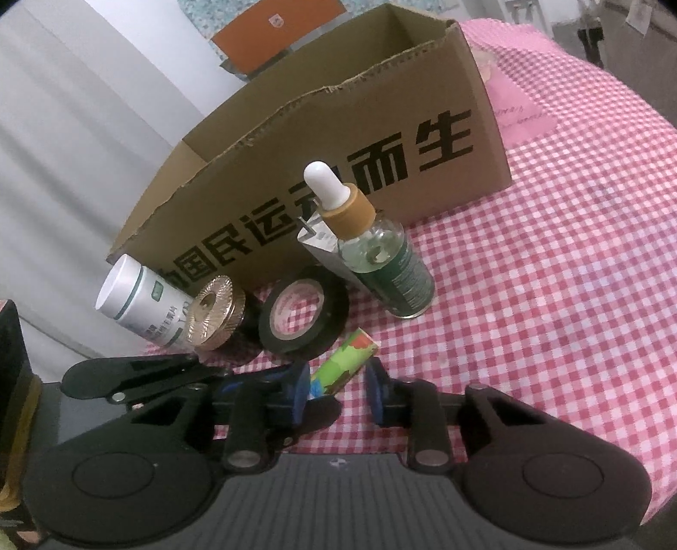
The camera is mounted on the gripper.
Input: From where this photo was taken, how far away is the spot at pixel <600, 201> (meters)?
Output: I'd say 0.141 m.
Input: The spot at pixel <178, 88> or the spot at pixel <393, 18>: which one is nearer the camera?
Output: Should be the spot at pixel <393, 18>.
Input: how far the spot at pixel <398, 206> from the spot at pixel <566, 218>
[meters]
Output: Estimated: 0.102 m.
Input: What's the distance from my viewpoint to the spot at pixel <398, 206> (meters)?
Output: I'd estimate 0.195 m.
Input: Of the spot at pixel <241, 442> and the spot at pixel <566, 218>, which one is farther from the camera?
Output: Farther: the spot at pixel <566, 218>
